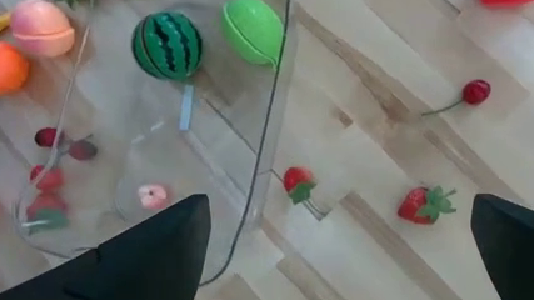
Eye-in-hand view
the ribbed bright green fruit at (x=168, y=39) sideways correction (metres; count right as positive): -0.138
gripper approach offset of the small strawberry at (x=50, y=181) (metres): 0.267
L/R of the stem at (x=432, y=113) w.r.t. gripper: right
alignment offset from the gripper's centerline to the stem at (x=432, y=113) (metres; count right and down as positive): (0.096, 0.051)
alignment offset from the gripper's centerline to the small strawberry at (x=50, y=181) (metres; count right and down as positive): (-0.276, 0.124)
